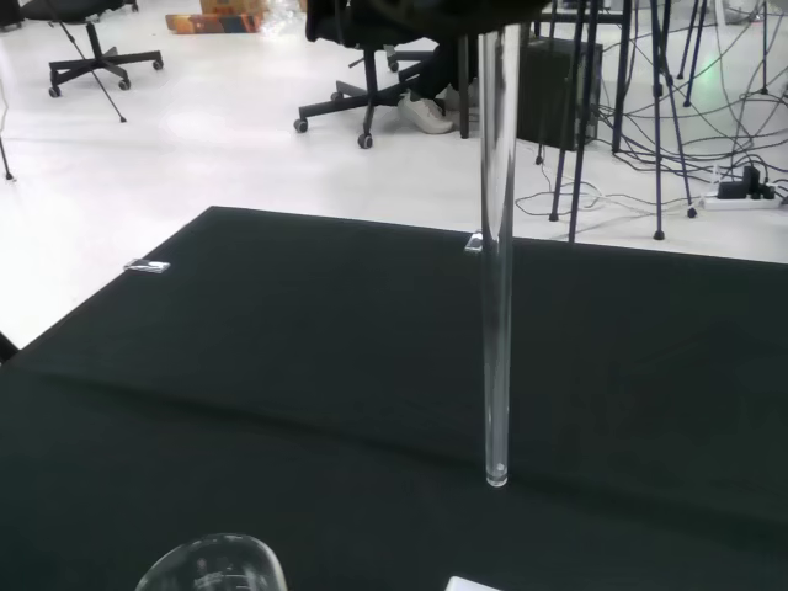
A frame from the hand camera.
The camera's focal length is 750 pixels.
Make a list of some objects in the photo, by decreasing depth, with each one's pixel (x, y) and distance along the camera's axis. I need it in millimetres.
1. black tripod: [81, 65], 3816 mm
2. white shoe: [452, 101], 3067 mm
3. white shoe: [425, 115], 2949 mm
4. black office chair: [330, 20], 2554 mm
5. black computer tower: [543, 75], 2503 mm
6. white power strip: [711, 203], 2313 mm
7. clear glass container: [213, 562], 366 mm

